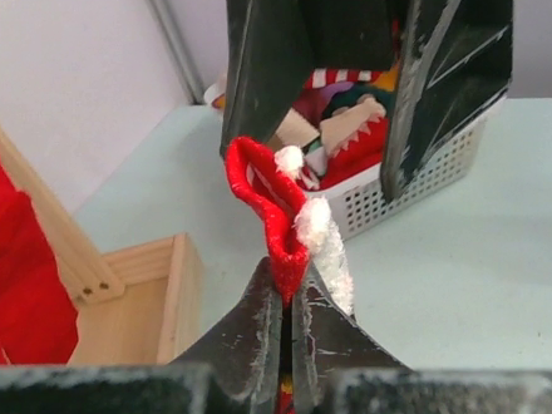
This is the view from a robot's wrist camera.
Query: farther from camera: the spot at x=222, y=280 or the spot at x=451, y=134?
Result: The spot at x=222, y=280
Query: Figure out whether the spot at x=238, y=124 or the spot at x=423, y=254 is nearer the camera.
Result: The spot at x=238, y=124
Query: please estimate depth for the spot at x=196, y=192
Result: Approx. 30.5 inches
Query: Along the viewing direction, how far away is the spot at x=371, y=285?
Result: Approx. 21.8 inches
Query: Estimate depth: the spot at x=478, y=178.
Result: Approx. 24.9 inches
